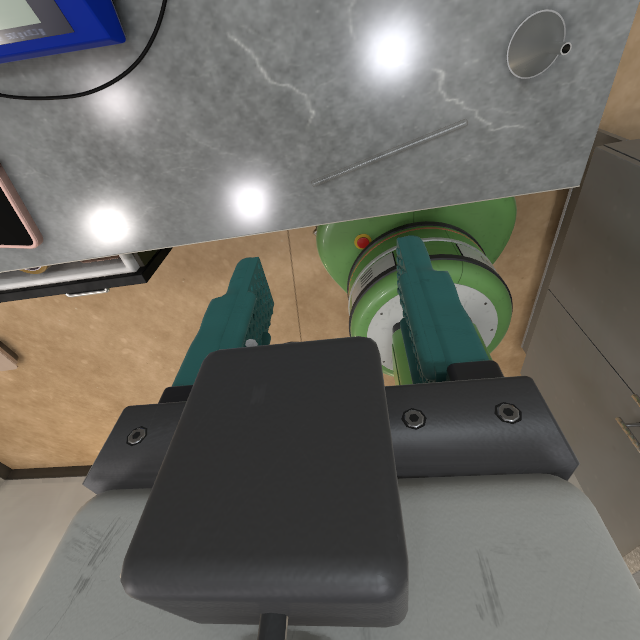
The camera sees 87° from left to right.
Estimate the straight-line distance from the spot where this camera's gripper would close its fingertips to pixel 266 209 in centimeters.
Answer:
23.4

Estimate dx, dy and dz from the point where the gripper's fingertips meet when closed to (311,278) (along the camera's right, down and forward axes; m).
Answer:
(-0.039, -0.143, 1.172)

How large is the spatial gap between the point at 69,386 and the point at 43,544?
1157 millimetres

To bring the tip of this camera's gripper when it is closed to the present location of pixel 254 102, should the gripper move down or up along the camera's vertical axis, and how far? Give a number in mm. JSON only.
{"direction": "up", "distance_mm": 170}

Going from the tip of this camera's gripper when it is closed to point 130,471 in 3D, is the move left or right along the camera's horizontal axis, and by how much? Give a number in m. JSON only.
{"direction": "left", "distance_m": 0.044}

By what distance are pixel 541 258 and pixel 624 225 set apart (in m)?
0.462

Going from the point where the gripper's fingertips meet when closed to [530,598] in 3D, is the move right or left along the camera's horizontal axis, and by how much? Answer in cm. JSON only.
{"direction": "right", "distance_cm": 2.3}

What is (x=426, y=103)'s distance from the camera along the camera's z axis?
11.49 inches

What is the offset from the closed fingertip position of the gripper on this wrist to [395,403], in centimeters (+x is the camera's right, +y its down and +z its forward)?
(1.1, 4.0, -8.6)

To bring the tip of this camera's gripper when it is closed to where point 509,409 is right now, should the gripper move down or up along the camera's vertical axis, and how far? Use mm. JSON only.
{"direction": "down", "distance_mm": 39}

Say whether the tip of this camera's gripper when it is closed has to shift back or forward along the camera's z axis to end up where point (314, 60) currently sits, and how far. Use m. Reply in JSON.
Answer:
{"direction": "forward", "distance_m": 0.118}

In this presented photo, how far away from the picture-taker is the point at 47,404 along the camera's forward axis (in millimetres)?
1985

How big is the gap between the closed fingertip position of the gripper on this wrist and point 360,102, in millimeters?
219

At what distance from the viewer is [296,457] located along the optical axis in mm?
42

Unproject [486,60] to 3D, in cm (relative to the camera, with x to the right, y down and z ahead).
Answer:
(13.5, -21.1, 27.1)

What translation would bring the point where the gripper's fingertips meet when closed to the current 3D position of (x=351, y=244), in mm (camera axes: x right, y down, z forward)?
(83, -190, 781)

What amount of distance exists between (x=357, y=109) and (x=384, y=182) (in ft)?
0.231

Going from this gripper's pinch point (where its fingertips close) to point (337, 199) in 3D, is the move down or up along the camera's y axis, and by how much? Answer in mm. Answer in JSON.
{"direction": "up", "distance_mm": 104}

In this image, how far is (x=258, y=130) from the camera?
0.310 meters

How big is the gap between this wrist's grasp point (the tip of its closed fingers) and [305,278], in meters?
1.183
